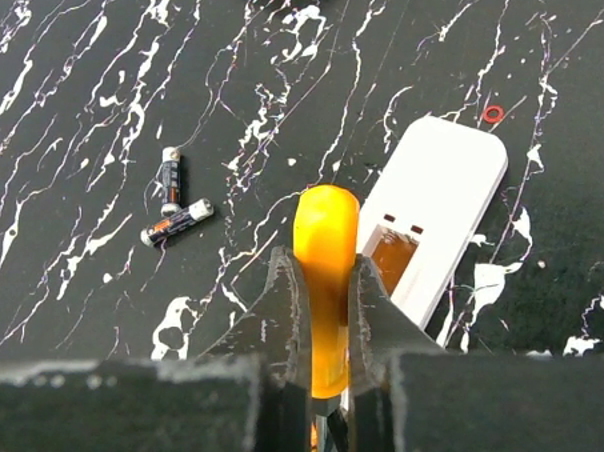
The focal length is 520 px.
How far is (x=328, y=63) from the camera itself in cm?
29.6

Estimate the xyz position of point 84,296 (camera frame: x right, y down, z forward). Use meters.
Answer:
(-0.124, 0.040, 0.310)

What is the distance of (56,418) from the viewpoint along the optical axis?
0.112 ft

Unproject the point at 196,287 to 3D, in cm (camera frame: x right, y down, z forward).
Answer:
(-5.4, 3.2, 27.9)

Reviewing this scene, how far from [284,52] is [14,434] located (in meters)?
0.305

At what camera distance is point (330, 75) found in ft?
0.960

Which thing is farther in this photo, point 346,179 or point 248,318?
point 346,179

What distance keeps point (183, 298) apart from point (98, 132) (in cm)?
14.8

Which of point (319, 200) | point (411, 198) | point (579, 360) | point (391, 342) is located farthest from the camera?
point (411, 198)

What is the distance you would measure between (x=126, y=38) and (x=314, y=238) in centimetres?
32.7

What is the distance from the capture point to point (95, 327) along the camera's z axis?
0.978 ft

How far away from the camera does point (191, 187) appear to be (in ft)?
1.002

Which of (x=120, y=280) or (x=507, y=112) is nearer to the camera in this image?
(x=507, y=112)

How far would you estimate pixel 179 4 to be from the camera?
375mm

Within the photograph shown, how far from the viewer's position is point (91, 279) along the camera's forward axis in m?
0.312

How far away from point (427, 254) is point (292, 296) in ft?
0.378

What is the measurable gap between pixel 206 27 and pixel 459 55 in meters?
0.179

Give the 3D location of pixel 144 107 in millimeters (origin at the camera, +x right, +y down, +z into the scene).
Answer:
(-103, -78, 349)

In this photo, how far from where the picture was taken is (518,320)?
8.10 inches

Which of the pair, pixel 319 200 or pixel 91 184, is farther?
pixel 91 184

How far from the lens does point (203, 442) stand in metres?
0.038

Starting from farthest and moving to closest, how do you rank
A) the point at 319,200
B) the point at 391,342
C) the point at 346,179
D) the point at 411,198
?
1. the point at 346,179
2. the point at 411,198
3. the point at 319,200
4. the point at 391,342

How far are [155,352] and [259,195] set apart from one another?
0.317 feet
